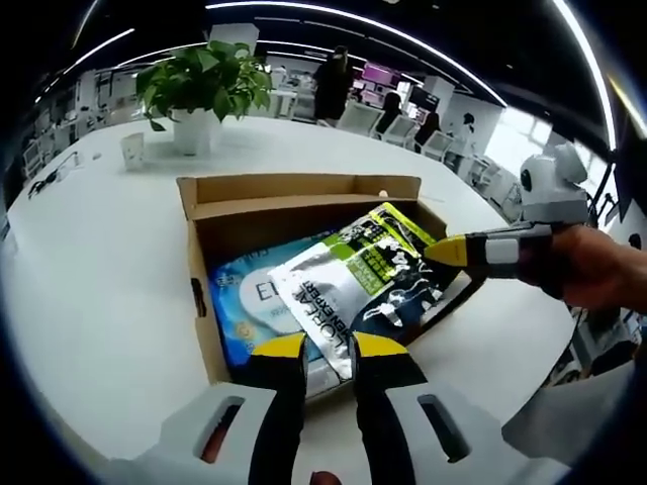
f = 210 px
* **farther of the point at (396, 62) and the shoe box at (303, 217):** point at (396, 62)
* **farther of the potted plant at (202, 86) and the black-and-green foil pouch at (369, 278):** potted plant
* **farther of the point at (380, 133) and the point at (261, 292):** point at (380, 133)
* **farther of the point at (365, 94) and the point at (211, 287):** point at (365, 94)
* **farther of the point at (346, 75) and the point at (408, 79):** point at (408, 79)
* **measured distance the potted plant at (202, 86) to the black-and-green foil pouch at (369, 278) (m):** 0.467
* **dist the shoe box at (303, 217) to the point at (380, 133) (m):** 2.634
